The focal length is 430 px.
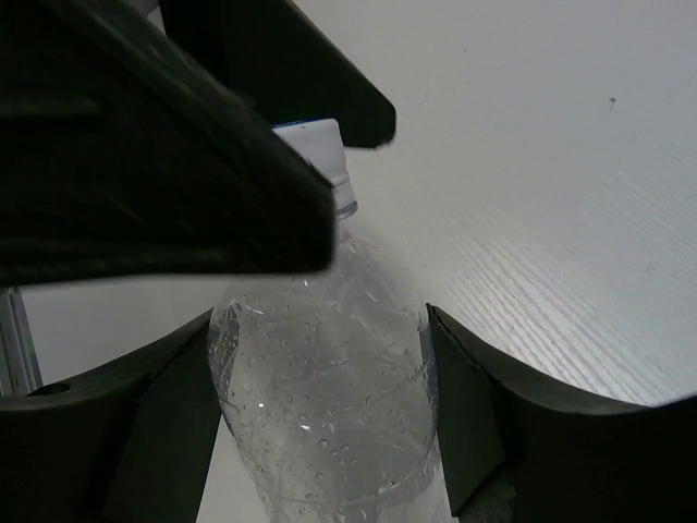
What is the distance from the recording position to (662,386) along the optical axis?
24.1 cm

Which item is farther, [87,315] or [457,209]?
[87,315]

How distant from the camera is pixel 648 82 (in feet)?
0.977

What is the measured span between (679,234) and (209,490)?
0.365 metres

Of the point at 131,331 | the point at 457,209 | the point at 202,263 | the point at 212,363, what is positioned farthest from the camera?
the point at 131,331

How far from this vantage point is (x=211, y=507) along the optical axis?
1.019 feet

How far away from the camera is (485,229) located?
306mm

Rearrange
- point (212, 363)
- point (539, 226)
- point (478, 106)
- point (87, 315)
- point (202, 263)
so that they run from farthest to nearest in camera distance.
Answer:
1. point (87, 315)
2. point (478, 106)
3. point (539, 226)
4. point (212, 363)
5. point (202, 263)

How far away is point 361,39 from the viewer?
0.406m

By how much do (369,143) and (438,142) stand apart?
0.721 feet

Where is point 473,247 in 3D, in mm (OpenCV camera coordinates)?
(89, -14, 305)

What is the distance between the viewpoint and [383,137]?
0.139 metres

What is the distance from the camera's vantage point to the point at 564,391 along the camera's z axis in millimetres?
78

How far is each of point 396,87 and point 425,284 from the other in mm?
182

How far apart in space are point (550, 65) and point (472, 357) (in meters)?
0.319

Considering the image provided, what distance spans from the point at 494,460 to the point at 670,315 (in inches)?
9.41

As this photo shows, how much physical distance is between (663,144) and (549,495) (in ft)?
1.009

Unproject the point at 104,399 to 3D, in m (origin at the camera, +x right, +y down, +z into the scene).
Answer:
(-0.040, 0.022, 0.070)

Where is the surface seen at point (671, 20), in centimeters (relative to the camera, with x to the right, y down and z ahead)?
(23.3, -17.9, 30.6)

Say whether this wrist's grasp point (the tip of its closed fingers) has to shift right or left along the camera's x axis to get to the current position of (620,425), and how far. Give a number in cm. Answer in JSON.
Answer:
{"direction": "right", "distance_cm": 3.4}

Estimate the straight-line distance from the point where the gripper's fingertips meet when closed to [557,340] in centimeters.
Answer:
18.3

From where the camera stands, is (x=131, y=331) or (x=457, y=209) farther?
(x=131, y=331)

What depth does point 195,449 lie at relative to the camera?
0.107 metres

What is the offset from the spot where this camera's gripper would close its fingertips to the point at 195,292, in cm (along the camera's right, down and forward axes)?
(-13.0, 0.5, 22.9)

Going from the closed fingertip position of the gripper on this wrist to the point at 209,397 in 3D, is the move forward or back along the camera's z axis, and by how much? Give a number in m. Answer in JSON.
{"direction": "back", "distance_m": 0.031}

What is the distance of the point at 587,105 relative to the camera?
1.010 ft

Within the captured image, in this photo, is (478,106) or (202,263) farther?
(478,106)
